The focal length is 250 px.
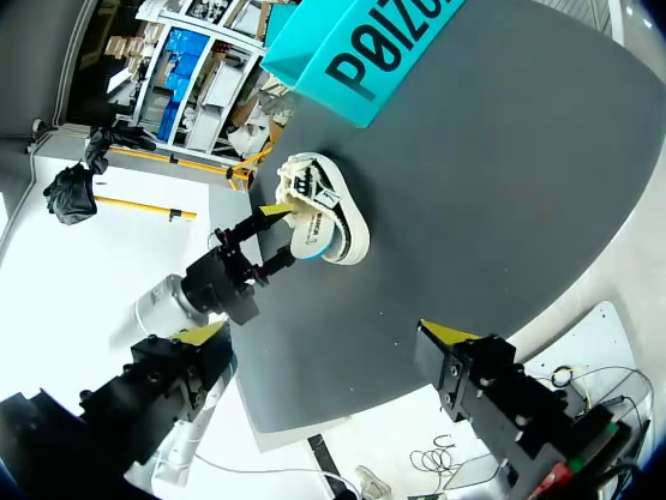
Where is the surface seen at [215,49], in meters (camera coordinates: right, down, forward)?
(-0.998, -1.700, 1.471)

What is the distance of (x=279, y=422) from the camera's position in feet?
1.753

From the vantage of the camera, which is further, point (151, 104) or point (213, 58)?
point (151, 104)

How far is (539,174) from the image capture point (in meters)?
0.201

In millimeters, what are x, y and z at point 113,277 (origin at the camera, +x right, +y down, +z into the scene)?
(-1532, 219, 1266)

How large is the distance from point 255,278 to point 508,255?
0.337m

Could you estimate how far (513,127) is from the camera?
0.725 feet

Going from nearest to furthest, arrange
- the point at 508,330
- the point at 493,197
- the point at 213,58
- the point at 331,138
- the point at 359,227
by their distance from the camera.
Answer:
the point at 508,330, the point at 493,197, the point at 359,227, the point at 331,138, the point at 213,58

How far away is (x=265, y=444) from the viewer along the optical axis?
93.4 centimetres

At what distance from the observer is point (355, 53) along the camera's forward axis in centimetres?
28.7

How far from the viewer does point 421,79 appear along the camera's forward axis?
319mm

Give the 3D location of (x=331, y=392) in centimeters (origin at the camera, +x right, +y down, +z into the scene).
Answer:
(-0.1, 26.1, 40.9)

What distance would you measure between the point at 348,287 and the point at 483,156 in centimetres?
27.9

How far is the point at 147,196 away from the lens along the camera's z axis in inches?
68.37

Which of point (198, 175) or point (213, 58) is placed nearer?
point (213, 58)

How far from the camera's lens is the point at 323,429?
1249 mm

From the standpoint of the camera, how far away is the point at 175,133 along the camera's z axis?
1.900 meters

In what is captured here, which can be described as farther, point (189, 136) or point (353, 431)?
point (189, 136)

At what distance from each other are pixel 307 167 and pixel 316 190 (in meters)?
0.049

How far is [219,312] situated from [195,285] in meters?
0.053

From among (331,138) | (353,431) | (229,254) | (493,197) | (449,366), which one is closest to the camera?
(449,366)

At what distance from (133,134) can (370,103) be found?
2119 millimetres

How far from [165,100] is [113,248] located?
1698mm
